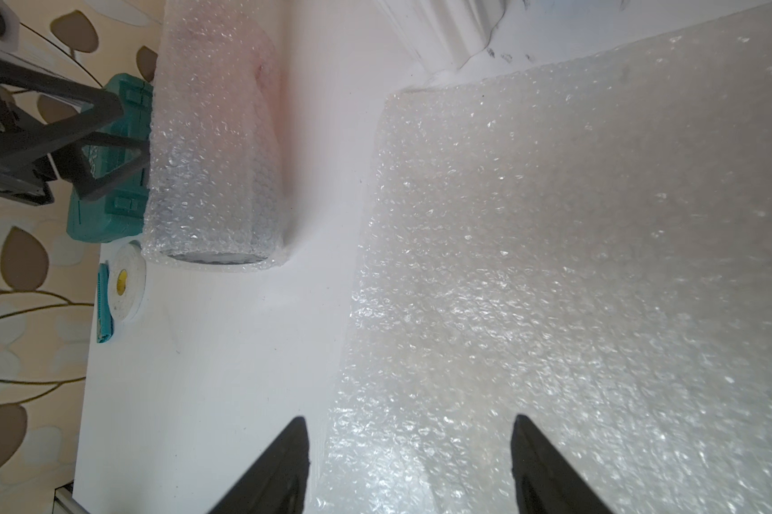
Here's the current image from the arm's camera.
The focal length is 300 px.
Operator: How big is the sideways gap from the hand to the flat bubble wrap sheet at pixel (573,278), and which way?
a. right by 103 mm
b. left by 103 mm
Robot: a
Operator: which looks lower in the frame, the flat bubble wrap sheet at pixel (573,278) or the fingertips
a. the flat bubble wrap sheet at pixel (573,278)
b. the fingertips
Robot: b
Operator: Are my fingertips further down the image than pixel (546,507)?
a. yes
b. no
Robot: b
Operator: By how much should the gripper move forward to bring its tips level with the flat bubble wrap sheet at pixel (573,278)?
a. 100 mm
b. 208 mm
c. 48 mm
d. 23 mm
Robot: a
